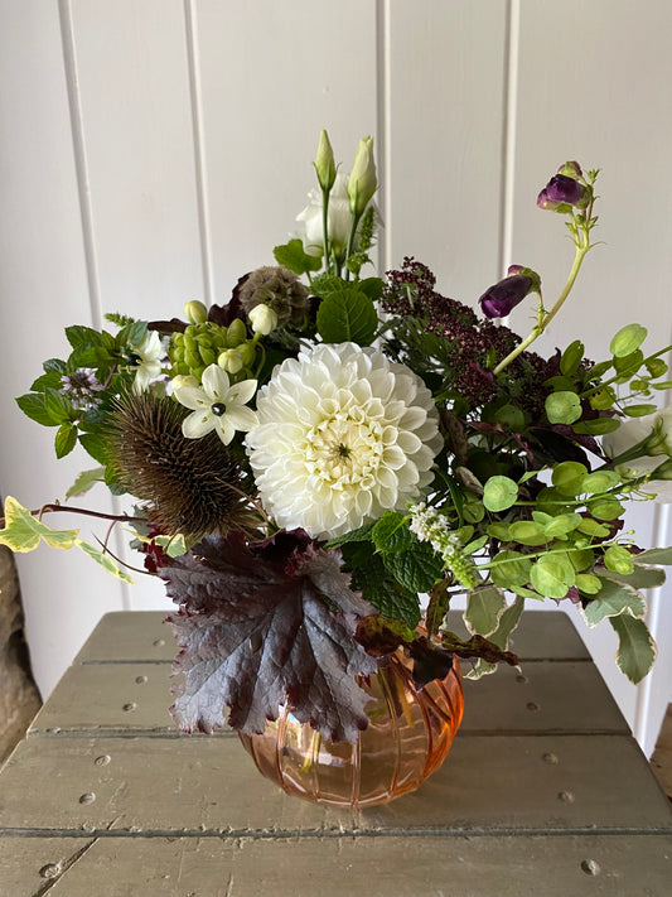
Q1. Is the round pumpkin-shaped vase at pixel (376, 748) more in the foreground than the dried teasel head at pixel (178, 469)? Answer in JSON.
A1. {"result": false}

Q2. The white dahlia: more than 900 mm from the lens or not? Answer in JSON.
A2. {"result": false}

Q3. With the burgundy heuchera leaf at pixel (265, 639) as zero, what's the depth of the weathered wood plank at pixel (483, 702)? In mm, please. Answer in JSON.
A3. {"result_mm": 192}

Q4. Find the depth of pixel (149, 208). In mm, please. Answer in JSON.
A4. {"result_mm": 811}

Q5. between pixel (38, 737) and pixel (19, 371) which is further from camera
Answer in JSON.
A5. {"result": "pixel (19, 371)"}

